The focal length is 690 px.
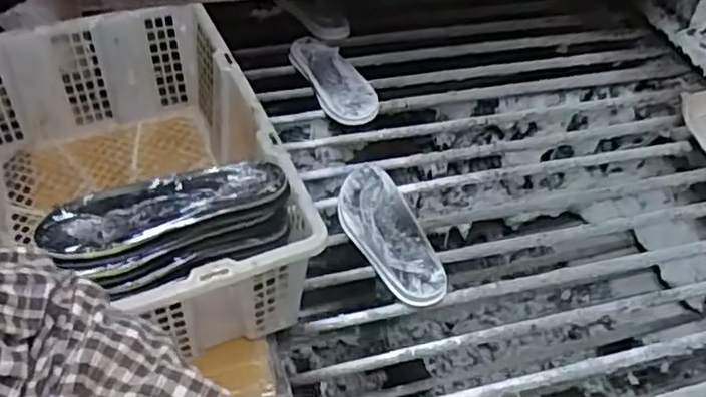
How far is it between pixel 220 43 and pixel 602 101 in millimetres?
740

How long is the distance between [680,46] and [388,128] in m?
0.62

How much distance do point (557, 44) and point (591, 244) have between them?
0.41m

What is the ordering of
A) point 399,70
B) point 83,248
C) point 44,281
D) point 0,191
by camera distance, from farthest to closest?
point 399,70 → point 0,191 → point 83,248 → point 44,281

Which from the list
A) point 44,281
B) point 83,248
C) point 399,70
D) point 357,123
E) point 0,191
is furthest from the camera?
point 399,70

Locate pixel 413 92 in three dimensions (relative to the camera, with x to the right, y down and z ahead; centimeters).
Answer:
(11.0, -19.1, 124.0)

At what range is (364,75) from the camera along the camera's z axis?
1.23 meters

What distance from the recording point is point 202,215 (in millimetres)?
645

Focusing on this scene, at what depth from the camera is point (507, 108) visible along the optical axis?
126.7cm

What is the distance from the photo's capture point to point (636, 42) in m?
1.38

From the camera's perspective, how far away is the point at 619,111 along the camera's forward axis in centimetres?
128.4

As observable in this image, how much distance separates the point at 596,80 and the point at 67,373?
3.845ft

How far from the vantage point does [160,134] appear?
1.00 m

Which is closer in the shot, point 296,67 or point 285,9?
point 296,67

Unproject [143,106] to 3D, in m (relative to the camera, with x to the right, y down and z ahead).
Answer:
(-0.306, -0.134, 1.006)

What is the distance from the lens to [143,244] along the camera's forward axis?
2.056 ft

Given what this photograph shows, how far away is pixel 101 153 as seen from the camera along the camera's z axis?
979 millimetres

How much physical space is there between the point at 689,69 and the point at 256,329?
1.01 m

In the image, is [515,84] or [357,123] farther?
[515,84]

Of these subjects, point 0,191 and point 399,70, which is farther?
point 399,70

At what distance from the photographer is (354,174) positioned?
100.2cm

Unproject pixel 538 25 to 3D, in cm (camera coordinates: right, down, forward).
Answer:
(37.9, -35.5, 140.8)

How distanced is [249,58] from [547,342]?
815 millimetres
